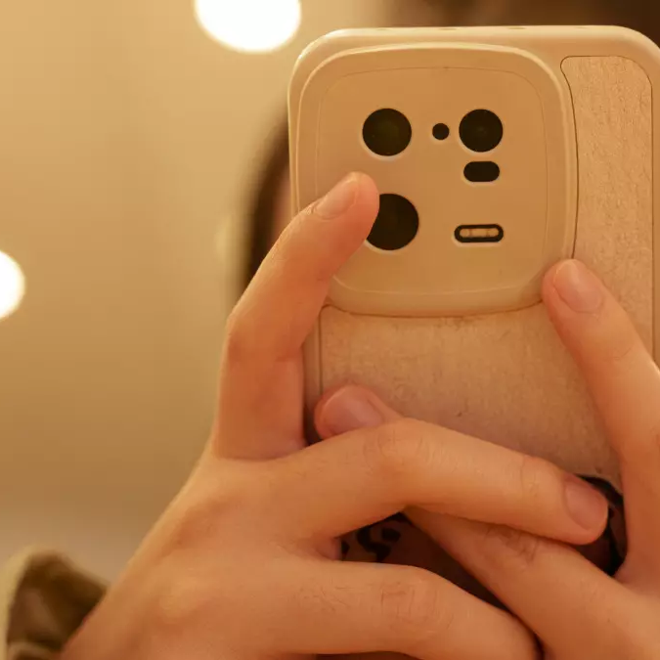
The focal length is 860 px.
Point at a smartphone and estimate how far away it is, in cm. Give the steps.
Position in the image: (490, 218)
Edges: (396, 556), (495, 30)
Span in pixels = √((495 - 396)² + (556 - 30)²) = 535 px
True span ≈ 11.0 cm
Depth = focal length · true span / span in pixels = 860 · 11.0 / 535 = 17.7 cm
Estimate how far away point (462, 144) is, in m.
0.174
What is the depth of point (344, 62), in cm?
16.8
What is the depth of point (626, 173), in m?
0.176
